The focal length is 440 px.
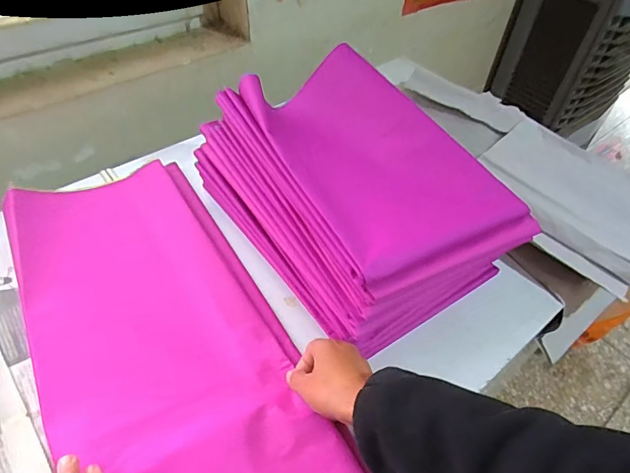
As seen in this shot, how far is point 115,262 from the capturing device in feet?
1.824

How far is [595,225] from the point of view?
2.118 ft

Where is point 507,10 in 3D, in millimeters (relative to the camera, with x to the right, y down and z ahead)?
(498, -582, 1119)

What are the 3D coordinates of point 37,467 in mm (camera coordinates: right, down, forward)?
(-257, 214, 429)

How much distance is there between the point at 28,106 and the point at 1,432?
42.7cm

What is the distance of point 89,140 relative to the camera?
2.336ft

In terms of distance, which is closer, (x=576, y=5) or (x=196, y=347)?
(x=196, y=347)

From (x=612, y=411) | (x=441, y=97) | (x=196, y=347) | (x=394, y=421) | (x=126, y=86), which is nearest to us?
(x=394, y=421)

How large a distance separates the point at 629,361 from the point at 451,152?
1.341m

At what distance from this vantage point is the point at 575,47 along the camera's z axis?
1.073 meters

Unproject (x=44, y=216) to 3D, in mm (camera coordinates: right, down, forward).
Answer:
(-330, -25, 565)

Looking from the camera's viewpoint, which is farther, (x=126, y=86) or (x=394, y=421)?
(x=126, y=86)

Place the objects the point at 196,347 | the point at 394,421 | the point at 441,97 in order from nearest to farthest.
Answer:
the point at 394,421 < the point at 196,347 < the point at 441,97

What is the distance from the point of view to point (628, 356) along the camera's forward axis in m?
1.426

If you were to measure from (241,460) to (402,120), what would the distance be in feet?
1.383

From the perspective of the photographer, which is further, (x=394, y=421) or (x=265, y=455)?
(x=265, y=455)

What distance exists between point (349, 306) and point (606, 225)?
0.460 meters

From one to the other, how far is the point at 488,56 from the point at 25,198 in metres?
1.169

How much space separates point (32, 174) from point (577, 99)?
50.51 inches

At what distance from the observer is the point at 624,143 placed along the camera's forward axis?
6.285ft

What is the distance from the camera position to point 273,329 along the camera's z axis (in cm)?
52.9

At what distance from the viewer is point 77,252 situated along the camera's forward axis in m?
0.550

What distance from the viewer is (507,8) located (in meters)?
1.108
